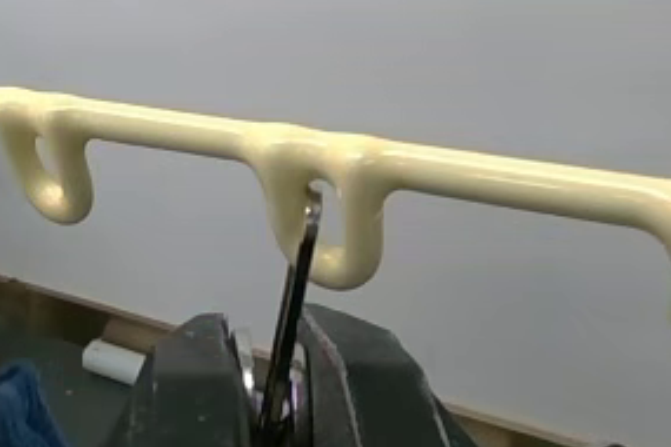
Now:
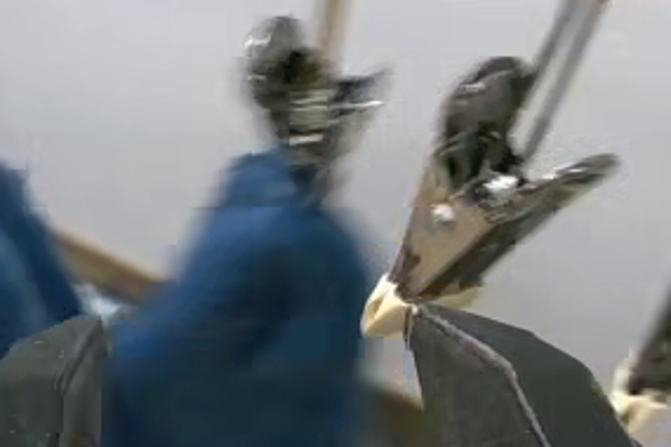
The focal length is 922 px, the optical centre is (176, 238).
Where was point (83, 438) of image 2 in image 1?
on the gripper
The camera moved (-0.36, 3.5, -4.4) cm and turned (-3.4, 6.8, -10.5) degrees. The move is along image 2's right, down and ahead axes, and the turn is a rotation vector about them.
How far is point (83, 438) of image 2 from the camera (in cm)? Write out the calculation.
In image 1: it moves with the camera, so can't triangulate
Estimated depth ~ 7.9 cm
